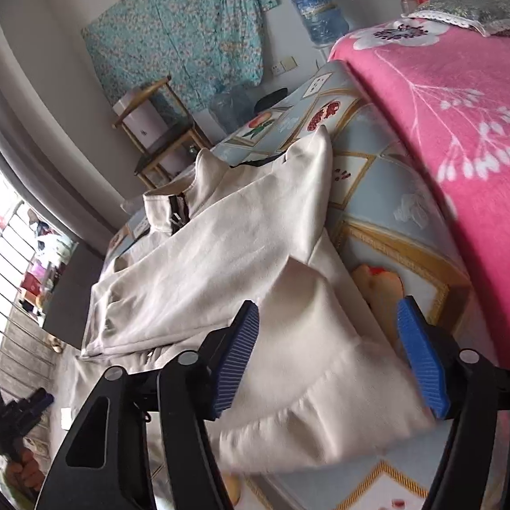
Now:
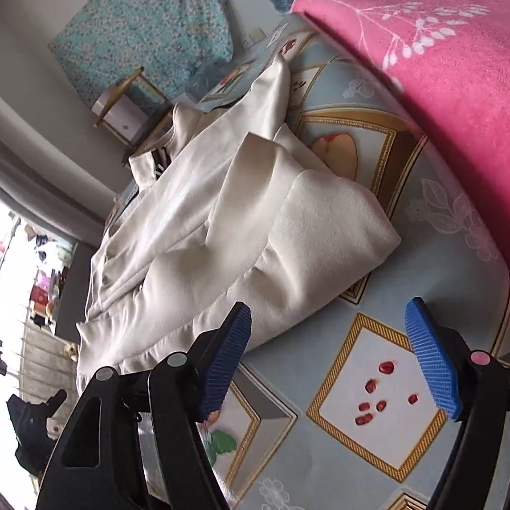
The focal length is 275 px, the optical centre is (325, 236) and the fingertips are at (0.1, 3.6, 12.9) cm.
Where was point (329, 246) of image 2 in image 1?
[373, 429]
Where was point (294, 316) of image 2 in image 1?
[328, 466]
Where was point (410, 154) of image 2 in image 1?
[458, 316]
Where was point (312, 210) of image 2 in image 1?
[362, 394]
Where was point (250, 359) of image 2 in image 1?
[276, 473]
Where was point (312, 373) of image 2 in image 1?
[332, 492]
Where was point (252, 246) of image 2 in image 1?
[289, 388]
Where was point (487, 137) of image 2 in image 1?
out of view
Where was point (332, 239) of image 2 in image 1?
[377, 424]
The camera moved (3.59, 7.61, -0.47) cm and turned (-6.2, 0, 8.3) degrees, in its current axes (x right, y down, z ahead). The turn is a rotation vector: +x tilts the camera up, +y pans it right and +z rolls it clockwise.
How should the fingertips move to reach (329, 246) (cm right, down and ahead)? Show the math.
Match in image 1: (373, 429)
Lens distortion: too large to triangulate
Depth ≈ 13.8 cm
Right of the camera = (x - centre x) × depth / focal length = (329 - 325) × 13.8 / 275 = 0.2 cm
Down from the camera = (y - centre y) × depth / focal length = (246 - 236) × 13.8 / 275 = 0.5 cm
Offset = (right, down, depth) - fingertips = (0.2, 0.5, 13.8) - (0.1, 3.6, 12.9) = (0.1, -3.1, 0.9) cm
Between the fingers? no
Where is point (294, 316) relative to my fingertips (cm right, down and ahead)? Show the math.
Match in image 1: (328, 466)
Lens distortion: too large to triangulate
Depth ≈ 14.4 cm
Right of the camera = (x - centre x) × depth / focal length = (294 - 325) × 14.4 / 275 = -1.6 cm
Down from the camera = (y - centre y) × depth / focal length = (316 - 236) × 14.4 / 275 = 4.2 cm
Offset = (right, down, depth) - fingertips = (-1.6, 4.2, 14.4) - (0.1, 3.6, 12.9) = (-1.7, 0.6, 1.5) cm
Between the fingers? maybe
